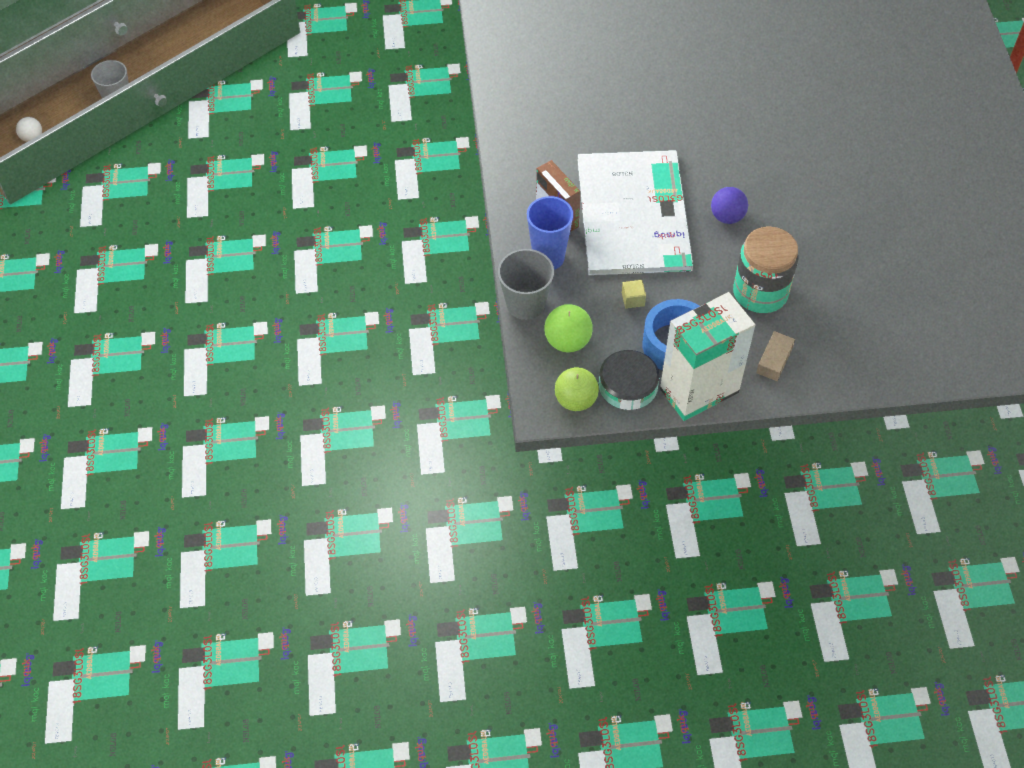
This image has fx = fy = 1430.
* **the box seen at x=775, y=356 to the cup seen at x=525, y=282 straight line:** 0.38 m
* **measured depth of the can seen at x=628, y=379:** 2.03 m
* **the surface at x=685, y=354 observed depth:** 1.92 m
